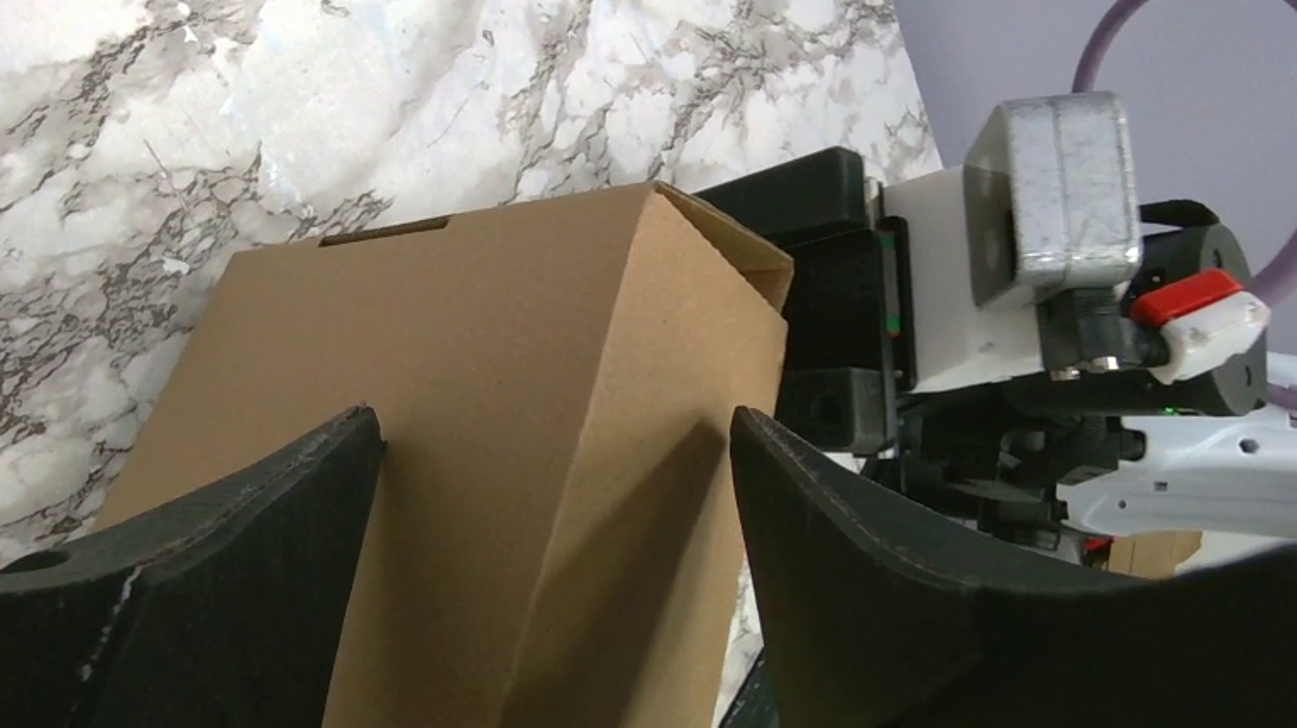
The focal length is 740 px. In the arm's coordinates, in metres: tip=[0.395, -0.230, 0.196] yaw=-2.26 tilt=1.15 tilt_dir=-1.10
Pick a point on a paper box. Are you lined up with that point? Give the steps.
Paper box: at (552, 330)
Where the gripper would land if lowered straight down: (552, 422)
Offset right in the picture ≈ -0.008 m
Offset up in the picture ≈ 0.017 m
Picture right, in the arm's axes = (cos(yaw), sin(yaw)) = (cos(-2.26), sin(-2.26)) = (-0.636, -0.772)
Picture up, in the arm's axes = (-sin(yaw), cos(yaw)) = (0.772, -0.636)
Move = offset right · picture right + offset up · picture up = -0.008 · (-0.636, -0.772) + 0.017 · (0.772, -0.636) = (0.018, -0.005) m
Goal = tip + move = (0.395, -0.230) + (0.018, -0.005) = (0.413, -0.235) m
Length of the move = √(0.018² + (-0.005)²) = 0.019 m
Lined up (within 0.02 m)? 0.019 < 0.02, so yes
